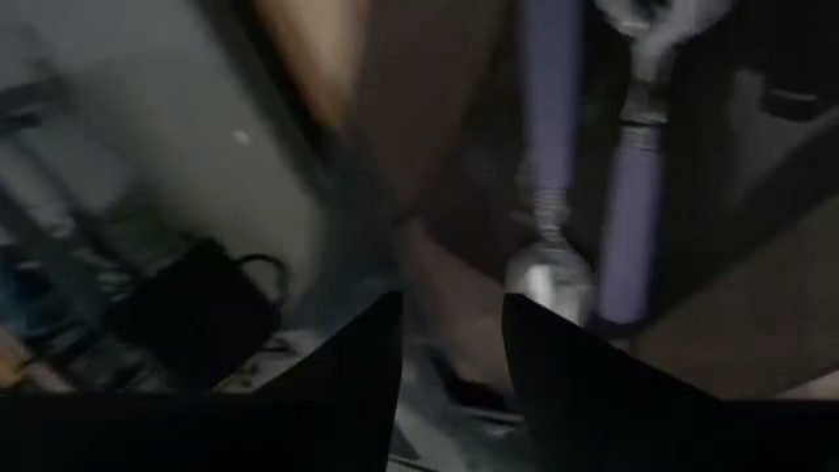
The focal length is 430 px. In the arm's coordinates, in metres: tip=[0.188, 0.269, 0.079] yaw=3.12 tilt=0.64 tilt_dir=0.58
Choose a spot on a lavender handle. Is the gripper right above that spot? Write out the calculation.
Lavender handle: pixel (627, 248)
Going straight down, the gripper lands at: (560, 173)
Error right in the image ≈ 0.033 m
Error up in the image ≈ -0.025 m
Image right, in the arm's axes = (cos(yaw), sin(yaw)) = (cos(3.12), sin(3.12)) = (-1.000, 0.022)
Image up, in the arm's axes = (-sin(yaw), cos(yaw)) = (-0.022, -1.000)
Move = error right × image right + error up × image up = 0.033 × (-1.000, 0.022) + (-0.025) × (-0.022, -1.000) = (-0.032, 0.026) m
Goal = tip + move = (0.188, 0.269) + (-0.032, 0.026) = (0.156, 0.295) m
Distance to move = √((-0.032)² + 0.026²) = 0.041 m
Lined up (within 0.02 m)? 0.041 ≥ 0.02, so no
